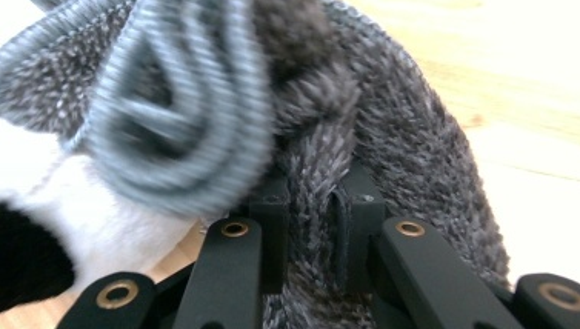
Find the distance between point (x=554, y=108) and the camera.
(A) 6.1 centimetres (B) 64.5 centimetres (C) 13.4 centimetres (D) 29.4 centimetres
C
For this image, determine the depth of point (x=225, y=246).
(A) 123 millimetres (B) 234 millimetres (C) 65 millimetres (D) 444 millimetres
C
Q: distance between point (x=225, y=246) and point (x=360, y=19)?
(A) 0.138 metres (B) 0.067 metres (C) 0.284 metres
B
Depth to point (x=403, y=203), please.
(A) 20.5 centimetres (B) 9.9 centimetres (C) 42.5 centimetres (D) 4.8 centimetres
B
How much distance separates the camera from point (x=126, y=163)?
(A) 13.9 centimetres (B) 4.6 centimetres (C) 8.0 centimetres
C
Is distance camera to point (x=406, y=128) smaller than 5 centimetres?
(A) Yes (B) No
B
